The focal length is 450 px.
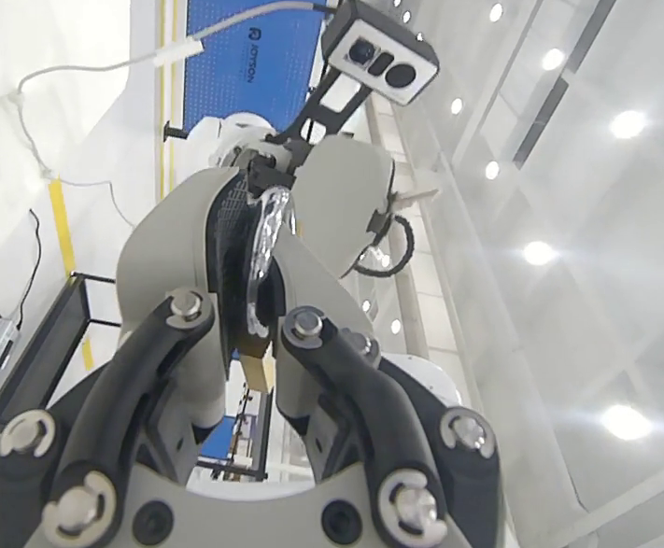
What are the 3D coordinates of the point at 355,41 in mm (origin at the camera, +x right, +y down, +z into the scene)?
(15, -133, 247)

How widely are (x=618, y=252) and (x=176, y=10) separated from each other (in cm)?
430.2

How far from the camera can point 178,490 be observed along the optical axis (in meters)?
0.066

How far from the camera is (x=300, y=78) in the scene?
3019mm

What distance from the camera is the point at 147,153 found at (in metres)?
3.048

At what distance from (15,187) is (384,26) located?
0.351 meters

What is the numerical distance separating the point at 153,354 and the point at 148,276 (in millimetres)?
28

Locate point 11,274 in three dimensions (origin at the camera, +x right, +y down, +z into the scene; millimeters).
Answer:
(-1216, 19, 1543)

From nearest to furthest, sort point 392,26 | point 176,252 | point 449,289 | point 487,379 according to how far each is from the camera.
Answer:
point 176,252 → point 392,26 → point 487,379 → point 449,289

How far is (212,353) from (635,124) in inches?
203.79

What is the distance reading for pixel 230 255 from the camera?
116mm

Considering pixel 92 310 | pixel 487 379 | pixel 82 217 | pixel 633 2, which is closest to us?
pixel 82 217

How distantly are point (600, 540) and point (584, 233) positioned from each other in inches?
108.60

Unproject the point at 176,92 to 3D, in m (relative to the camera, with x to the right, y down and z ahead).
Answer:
(-1.161, -1.366, 3.127)

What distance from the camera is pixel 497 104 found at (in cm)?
564.6

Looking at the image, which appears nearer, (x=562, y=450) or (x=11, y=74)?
(x=11, y=74)

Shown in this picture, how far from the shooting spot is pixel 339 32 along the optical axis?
24.4 centimetres

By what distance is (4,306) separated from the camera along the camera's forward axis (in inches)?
60.42

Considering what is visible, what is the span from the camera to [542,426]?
5132mm

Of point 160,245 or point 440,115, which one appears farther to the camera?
point 440,115

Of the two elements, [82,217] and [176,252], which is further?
[82,217]

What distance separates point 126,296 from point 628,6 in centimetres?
560.0

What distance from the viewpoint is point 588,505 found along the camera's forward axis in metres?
4.638
